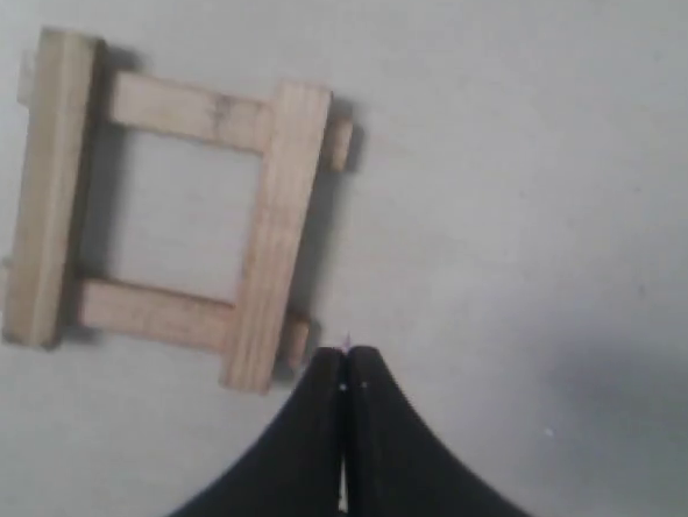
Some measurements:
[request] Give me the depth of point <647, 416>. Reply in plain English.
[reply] The camera's distance to point <647, 416> comes out to 214 mm.
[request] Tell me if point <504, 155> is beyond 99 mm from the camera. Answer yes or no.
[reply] Yes
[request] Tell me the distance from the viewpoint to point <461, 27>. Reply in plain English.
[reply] The estimated depth of point <461, 27> from the camera is 190 mm.
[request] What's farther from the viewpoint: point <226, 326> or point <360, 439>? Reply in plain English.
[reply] From the camera's viewpoint, the farther of point <226, 326> and point <360, 439> is point <226, 326>.
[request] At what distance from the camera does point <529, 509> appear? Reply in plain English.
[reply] The range from the camera to point <529, 509> is 223 mm.
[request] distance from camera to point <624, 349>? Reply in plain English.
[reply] The estimated depth of point <624, 349> from the camera is 210 mm.
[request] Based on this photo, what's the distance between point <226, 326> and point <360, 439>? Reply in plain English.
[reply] As the crow flies, point <226, 326> to point <360, 439> is 124 mm.
